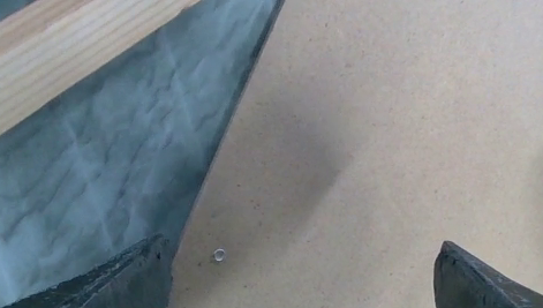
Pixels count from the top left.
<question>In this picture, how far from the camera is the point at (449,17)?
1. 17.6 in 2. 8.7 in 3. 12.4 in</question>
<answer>2</answer>
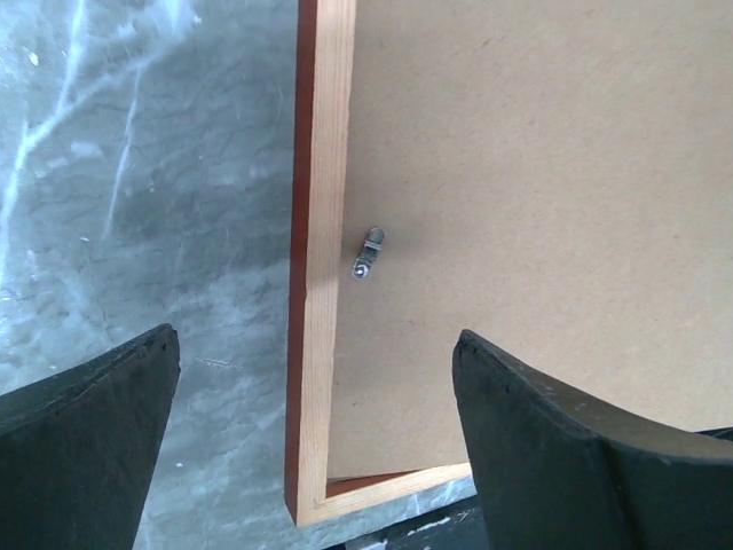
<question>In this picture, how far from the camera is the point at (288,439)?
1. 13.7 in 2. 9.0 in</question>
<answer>2</answer>
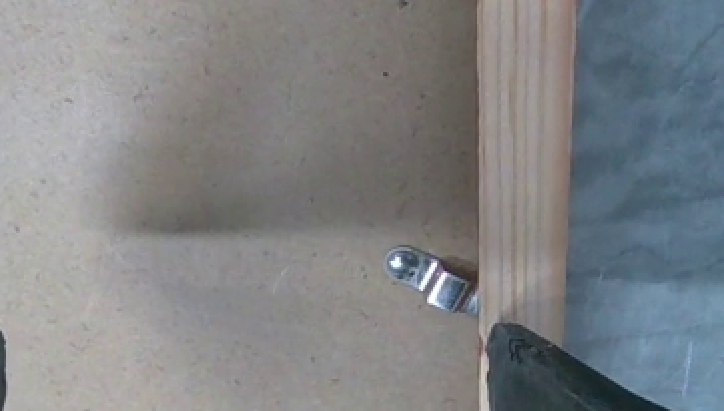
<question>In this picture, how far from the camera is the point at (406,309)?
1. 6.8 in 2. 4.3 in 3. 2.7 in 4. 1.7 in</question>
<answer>1</answer>
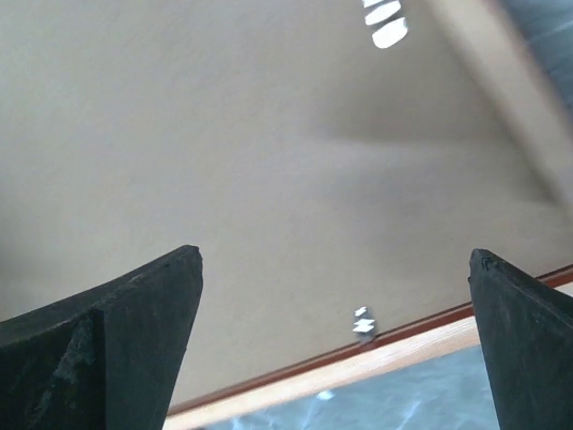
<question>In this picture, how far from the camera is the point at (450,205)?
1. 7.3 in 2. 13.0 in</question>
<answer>1</answer>
